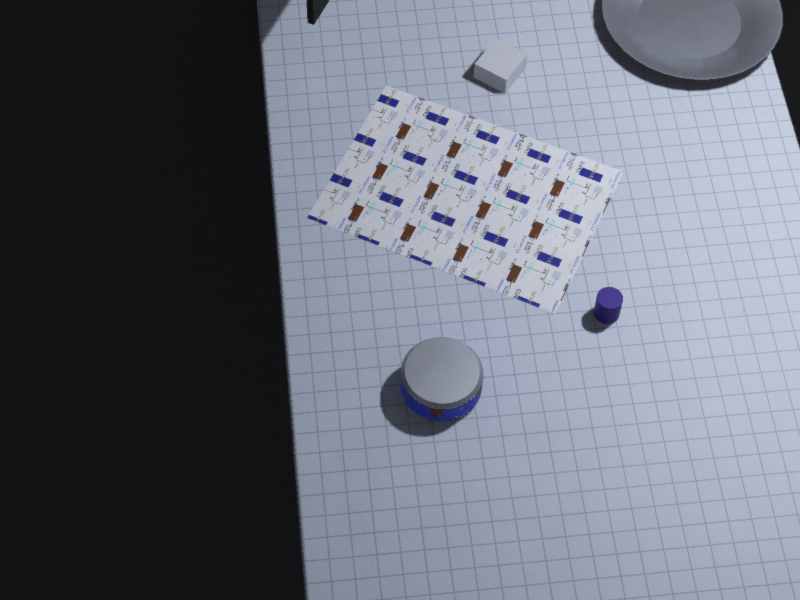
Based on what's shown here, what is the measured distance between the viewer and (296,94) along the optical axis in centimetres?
191.7

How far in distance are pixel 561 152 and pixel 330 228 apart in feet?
0.929

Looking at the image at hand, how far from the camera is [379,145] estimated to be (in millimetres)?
1878

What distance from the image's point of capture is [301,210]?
1.828 m

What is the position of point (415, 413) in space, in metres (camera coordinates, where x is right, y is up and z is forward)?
(0.016, -0.117, 1.692)

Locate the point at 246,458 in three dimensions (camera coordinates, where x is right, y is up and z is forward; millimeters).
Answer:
(-243, -251, 2597)

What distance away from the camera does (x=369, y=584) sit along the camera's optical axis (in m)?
1.591

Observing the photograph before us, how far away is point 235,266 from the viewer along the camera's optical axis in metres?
2.792

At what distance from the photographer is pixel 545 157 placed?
6.139ft

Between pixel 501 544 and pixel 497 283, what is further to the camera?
pixel 497 283

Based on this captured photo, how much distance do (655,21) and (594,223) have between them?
0.310 m

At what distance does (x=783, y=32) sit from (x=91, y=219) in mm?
1333

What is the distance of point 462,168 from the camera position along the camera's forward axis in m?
1.861

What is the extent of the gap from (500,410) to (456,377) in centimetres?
6.1

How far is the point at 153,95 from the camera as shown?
2989 millimetres

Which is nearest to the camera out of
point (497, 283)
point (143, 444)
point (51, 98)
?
point (497, 283)

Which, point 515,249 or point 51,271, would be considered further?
point 51,271
